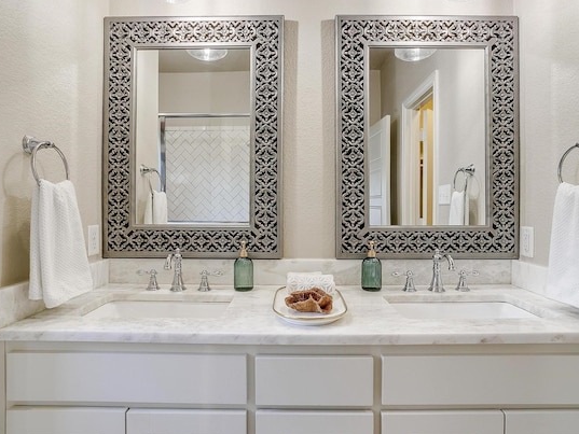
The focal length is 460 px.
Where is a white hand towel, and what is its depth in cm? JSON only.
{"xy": [57, 246], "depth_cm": 133.5}
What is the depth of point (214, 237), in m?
1.743
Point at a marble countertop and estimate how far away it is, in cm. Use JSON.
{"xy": [344, 333], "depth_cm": 121.7}
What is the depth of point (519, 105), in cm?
174.2
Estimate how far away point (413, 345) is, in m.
1.217
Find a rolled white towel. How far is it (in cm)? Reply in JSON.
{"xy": [309, 281], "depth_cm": 151.2}
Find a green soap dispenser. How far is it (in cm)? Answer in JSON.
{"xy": [371, 270], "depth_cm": 166.5}
